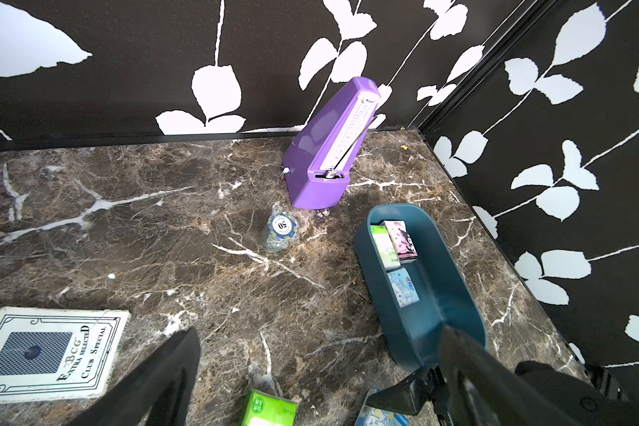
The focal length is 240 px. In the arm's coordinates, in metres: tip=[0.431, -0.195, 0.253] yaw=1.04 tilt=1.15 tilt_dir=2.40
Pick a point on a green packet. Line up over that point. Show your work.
Green packet: pixel (269, 410)
Going straight down, the gripper lands at: (235, 375)
Offset right in the image ≈ 0.036 m
Offset up in the image ≈ -0.028 m
Image right, in the arm's axes = (cos(yaw), sin(yaw)) = (cos(1.04), sin(1.04)) = (0.506, 0.862)
Image up, in the arm's axes = (-sin(yaw), cos(yaw)) = (-0.862, 0.506)
Move = offset right × image right + offset up × image up = 0.036 × (0.506, 0.862) + (-0.028) × (-0.862, 0.506) = (0.042, 0.017) m
New position = tip + move = (0.431, -0.195) + (0.042, 0.017) = (0.473, -0.178) m
Distance to move = √(0.042² + 0.017²) = 0.045 m
Lined up before moving (within 0.02 m)? 0.045 ≥ 0.02, so no
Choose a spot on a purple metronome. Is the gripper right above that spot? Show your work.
Purple metronome: pixel (324, 148)
Going straight down, the gripper lands at: (235, 375)
Offset right in the image ≈ 0.054 m
Offset up in the image ≈ 0.253 m
Image right, in the arm's axes = (cos(yaw), sin(yaw)) = (cos(1.04), sin(1.04)) = (0.506, 0.862)
Image up, in the arm's axes = (-sin(yaw), cos(yaw)) = (-0.862, 0.506)
Move = offset right × image right + offset up × image up = 0.054 × (0.506, 0.862) + 0.253 × (-0.862, 0.506) = (-0.191, 0.175) m
New position = tip + move = (0.431, -0.195) + (-0.191, 0.175) = (0.240, -0.020) m
Distance to move = √((-0.191)² + 0.175²) = 0.259 m
Lined up (within 0.02 m)? 0.259 ≥ 0.02, so no
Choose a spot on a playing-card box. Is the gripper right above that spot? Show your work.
Playing-card box: pixel (51, 350)
Going straight down, the gripper lands at: (235, 375)
Offset right in the image ≈ -0.158 m
Offset up in the image ≈ 0.012 m
Image right, in the arm's axes = (cos(yaw), sin(yaw)) = (cos(1.04), sin(1.04)) = (0.506, 0.862)
Image up, in the arm's axes = (-sin(yaw), cos(yaw)) = (-0.862, 0.506)
Move = offset right × image right + offset up × image up = -0.158 × (0.506, 0.862) + 0.012 × (-0.862, 0.506) = (-0.090, -0.130) m
New position = tip + move = (0.431, -0.195) + (-0.090, -0.130) = (0.341, -0.325) m
Distance to move = √((-0.090)² + (-0.130)²) = 0.158 m
Lined up (within 0.02 m)? 0.158 ≥ 0.02, so no
